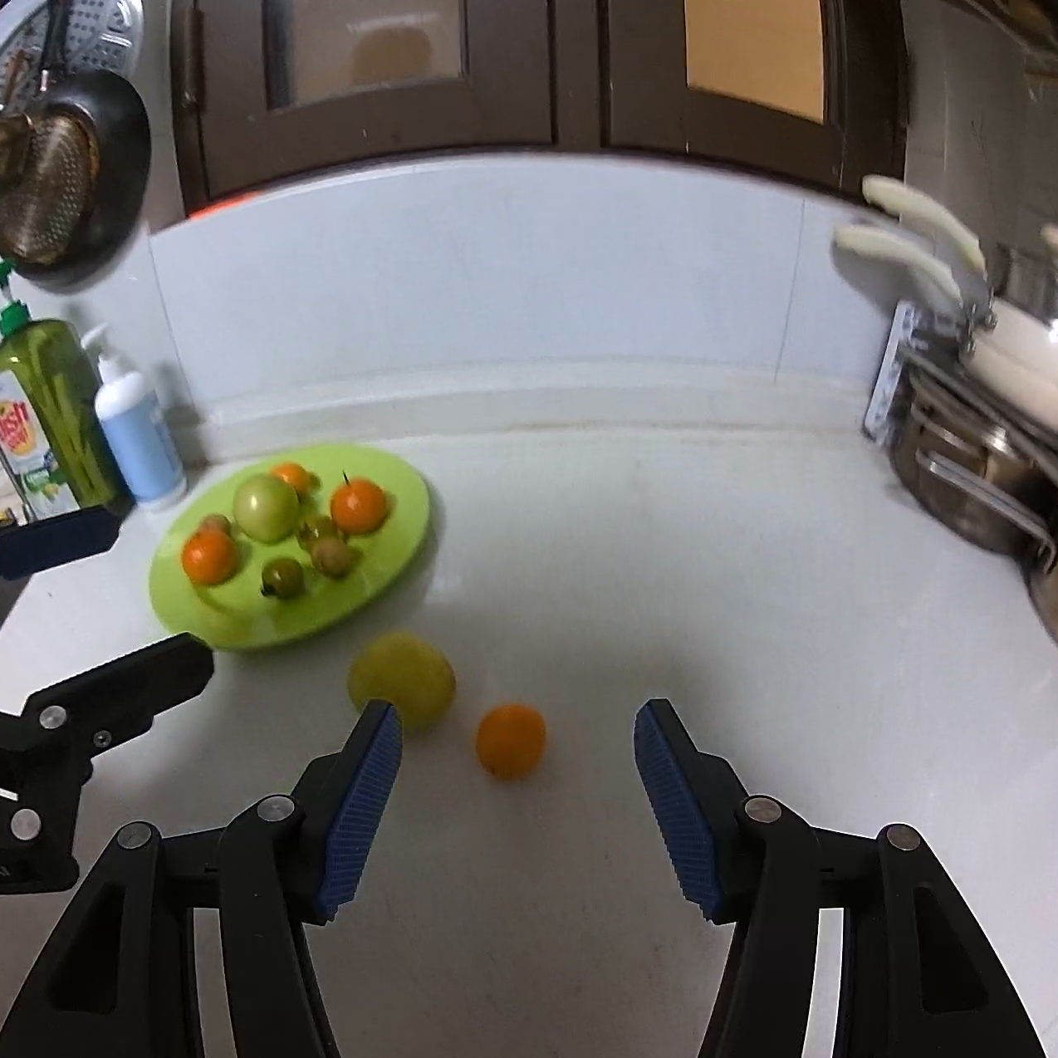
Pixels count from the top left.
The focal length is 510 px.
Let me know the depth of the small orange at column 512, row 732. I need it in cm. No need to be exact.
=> About 22cm.
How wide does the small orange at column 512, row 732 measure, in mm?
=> Just about 31mm.
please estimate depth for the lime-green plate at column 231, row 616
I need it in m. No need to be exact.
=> 0.29m from the camera.
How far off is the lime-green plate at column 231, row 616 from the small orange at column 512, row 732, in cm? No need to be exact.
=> I get 20cm.
